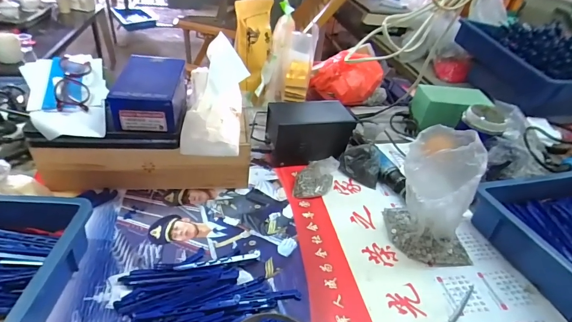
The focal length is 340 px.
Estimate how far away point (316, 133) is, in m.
0.665
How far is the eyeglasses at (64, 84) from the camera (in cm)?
52.5
